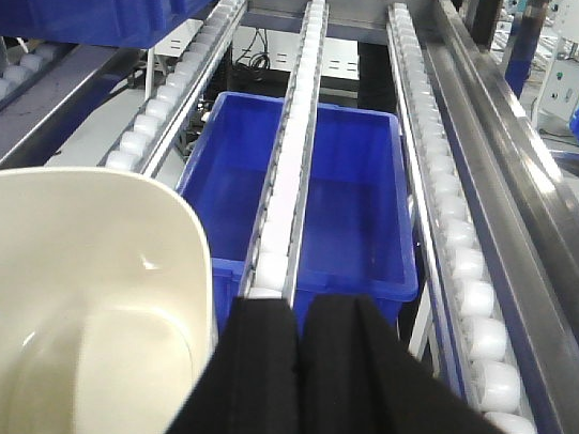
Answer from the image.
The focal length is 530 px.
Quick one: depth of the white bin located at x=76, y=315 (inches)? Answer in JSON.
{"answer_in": 10.8}
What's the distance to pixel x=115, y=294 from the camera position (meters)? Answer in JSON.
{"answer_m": 0.277}
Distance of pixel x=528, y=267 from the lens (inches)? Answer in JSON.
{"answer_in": 16.9}
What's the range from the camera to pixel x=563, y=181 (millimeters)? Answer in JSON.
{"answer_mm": 479}
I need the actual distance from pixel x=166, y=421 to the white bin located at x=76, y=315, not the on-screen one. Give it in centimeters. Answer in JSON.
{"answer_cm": 7.0}
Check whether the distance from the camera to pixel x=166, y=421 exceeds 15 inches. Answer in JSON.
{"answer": false}
